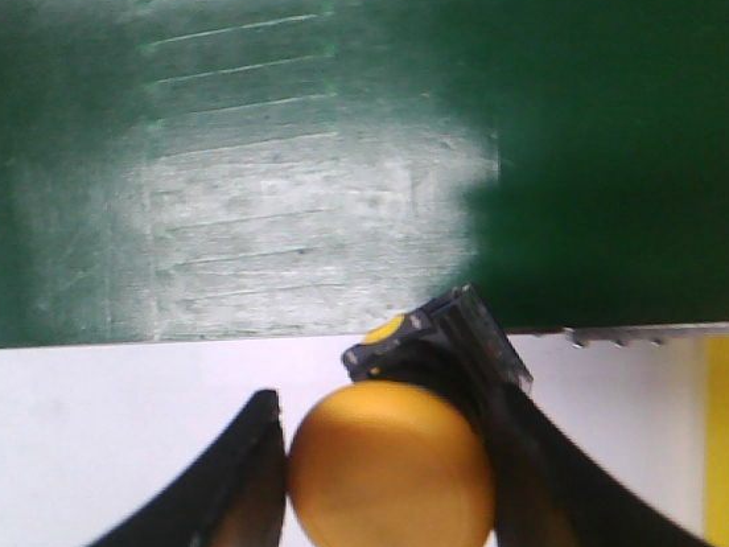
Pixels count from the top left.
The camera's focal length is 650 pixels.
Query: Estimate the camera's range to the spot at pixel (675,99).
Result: 229 mm.
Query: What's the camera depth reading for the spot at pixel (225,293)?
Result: 266 mm.
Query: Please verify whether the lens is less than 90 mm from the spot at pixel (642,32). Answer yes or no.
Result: No.
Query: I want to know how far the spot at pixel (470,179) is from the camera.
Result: 244 mm.
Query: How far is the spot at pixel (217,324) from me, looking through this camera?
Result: 268 mm.
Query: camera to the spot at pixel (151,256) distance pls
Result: 270 mm.
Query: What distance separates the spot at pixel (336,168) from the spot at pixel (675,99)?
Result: 126 mm.
